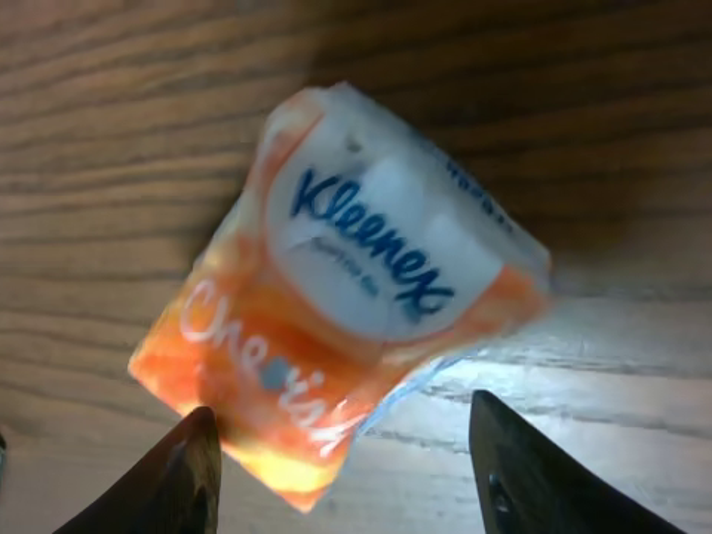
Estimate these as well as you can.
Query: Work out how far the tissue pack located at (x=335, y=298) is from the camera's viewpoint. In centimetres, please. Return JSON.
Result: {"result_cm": 8.0}
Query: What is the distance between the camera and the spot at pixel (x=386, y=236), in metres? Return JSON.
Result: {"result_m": 0.076}
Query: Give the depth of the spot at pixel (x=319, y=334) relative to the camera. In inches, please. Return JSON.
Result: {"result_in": 3.2}
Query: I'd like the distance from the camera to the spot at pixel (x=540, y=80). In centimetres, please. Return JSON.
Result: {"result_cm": 8.4}
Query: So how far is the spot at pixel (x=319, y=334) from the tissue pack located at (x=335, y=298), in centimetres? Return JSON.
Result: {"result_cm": 0.7}
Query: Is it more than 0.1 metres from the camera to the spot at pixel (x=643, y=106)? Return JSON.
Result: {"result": false}
